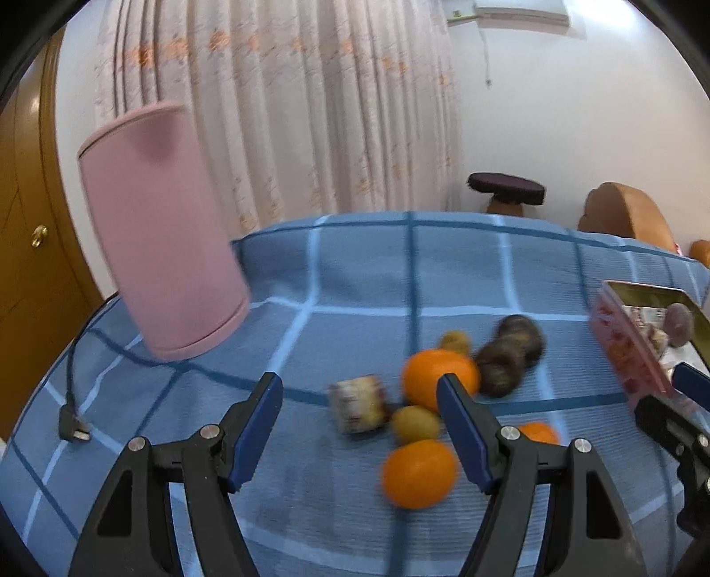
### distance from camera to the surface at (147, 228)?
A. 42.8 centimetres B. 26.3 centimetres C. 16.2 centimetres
C

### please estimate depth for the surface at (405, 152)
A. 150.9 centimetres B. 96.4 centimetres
A

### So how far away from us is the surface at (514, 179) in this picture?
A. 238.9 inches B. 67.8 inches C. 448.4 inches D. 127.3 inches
B

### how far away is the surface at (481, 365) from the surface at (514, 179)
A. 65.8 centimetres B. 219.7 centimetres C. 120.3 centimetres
B

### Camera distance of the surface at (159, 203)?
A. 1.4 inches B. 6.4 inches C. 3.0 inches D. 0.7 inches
B

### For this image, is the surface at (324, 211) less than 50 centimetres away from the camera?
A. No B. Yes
A

